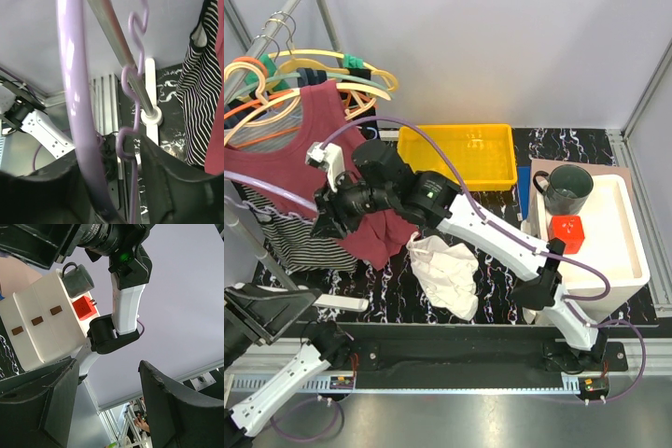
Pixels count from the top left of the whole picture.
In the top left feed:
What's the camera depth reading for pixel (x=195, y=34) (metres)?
0.308

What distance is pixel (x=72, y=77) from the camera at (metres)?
0.071

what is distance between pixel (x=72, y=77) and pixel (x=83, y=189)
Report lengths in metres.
0.055

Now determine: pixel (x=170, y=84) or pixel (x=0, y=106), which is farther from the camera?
pixel (x=170, y=84)

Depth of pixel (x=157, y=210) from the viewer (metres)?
0.070

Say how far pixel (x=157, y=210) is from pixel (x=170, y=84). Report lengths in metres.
0.492

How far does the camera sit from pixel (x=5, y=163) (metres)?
0.662

